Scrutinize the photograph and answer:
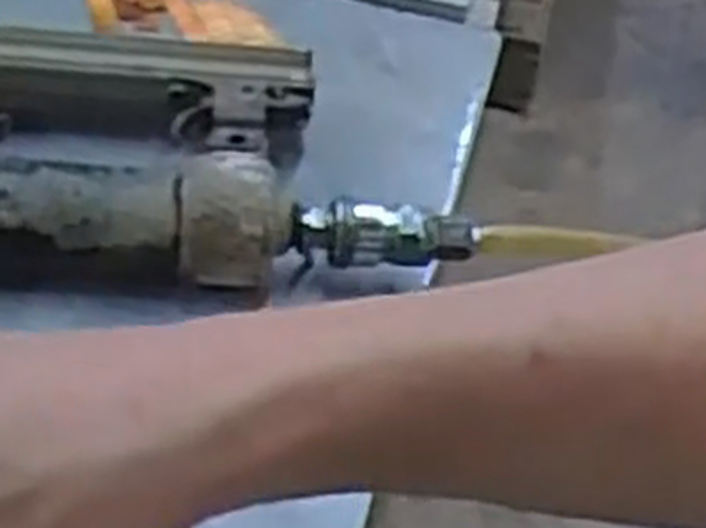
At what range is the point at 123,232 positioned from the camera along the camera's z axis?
0.420m

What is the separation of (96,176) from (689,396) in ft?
0.698

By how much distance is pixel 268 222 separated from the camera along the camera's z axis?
0.423 m

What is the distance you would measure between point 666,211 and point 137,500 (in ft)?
4.932

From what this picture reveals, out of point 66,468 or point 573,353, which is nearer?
point 66,468

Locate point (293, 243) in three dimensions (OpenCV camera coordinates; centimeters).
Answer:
(-2.0, -0.7, 44.4)

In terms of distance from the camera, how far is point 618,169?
173.2 cm

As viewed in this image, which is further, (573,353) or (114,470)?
(573,353)

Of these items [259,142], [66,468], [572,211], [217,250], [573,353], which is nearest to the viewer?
[66,468]

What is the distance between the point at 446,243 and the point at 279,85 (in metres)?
0.090

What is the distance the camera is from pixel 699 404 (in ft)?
0.966

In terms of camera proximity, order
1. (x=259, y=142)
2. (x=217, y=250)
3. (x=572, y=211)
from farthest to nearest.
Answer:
(x=572, y=211) > (x=259, y=142) > (x=217, y=250)

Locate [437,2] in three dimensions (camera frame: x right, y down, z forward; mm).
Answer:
(37, -114, 592)

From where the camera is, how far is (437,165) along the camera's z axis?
517 millimetres

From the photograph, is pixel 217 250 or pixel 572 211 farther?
pixel 572 211

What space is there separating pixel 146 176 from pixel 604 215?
131.3 centimetres

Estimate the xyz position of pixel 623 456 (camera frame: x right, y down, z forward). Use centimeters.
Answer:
(5.9, 4.2, 29.3)

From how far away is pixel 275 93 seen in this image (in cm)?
48.3

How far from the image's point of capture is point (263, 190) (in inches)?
16.70

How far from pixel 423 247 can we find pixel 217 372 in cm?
19.9

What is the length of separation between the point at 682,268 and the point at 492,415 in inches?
2.50

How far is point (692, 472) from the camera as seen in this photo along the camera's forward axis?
0.991ft

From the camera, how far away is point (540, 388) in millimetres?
280
